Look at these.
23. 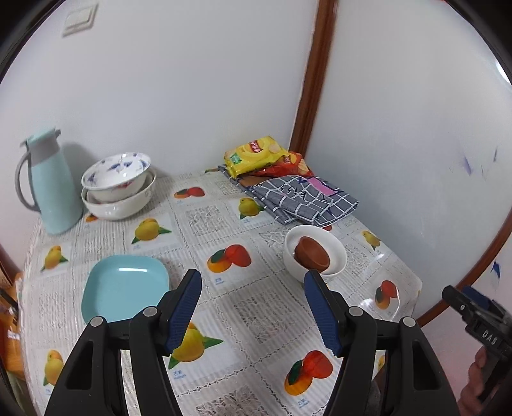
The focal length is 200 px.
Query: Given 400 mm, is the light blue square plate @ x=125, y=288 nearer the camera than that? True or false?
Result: true
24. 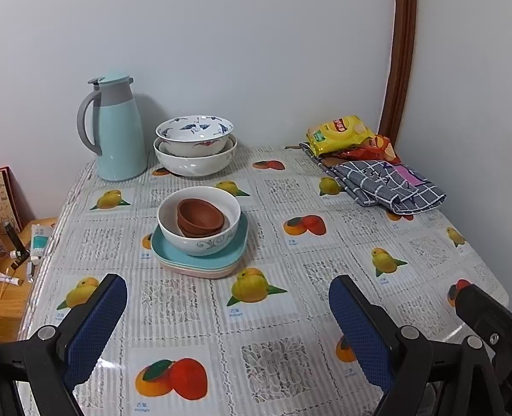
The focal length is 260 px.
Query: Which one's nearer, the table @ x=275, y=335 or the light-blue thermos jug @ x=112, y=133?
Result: the table
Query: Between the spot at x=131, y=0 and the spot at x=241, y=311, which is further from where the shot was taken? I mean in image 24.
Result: the spot at x=131, y=0
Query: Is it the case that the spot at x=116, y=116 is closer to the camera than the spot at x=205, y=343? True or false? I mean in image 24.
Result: false
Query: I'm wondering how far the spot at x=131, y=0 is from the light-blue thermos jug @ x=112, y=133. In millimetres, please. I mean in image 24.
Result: 346 mm
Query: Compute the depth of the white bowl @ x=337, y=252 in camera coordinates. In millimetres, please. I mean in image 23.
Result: 353 mm
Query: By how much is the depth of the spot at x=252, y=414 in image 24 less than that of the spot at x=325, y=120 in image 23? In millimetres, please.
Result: 436 mm
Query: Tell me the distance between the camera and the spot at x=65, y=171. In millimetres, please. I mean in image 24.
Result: 618 mm
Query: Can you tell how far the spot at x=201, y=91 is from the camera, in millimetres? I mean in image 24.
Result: 632 mm
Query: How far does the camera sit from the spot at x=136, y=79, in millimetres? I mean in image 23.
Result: 330 mm
